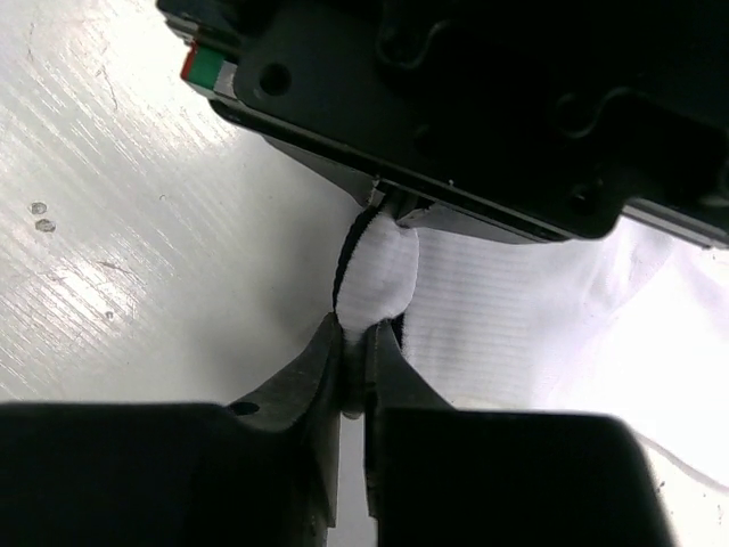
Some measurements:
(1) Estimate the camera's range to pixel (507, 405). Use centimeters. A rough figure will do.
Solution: Maybe 17 cm.
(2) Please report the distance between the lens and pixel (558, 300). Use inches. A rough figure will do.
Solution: Roughly 7 in from the viewpoint.
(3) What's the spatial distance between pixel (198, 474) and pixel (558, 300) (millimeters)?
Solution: Looks like 167 mm.
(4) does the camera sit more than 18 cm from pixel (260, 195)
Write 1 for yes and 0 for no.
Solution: 0
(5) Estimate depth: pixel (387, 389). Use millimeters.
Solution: I'd estimate 85 mm.
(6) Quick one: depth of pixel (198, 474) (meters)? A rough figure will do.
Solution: Approximately 0.03 m.
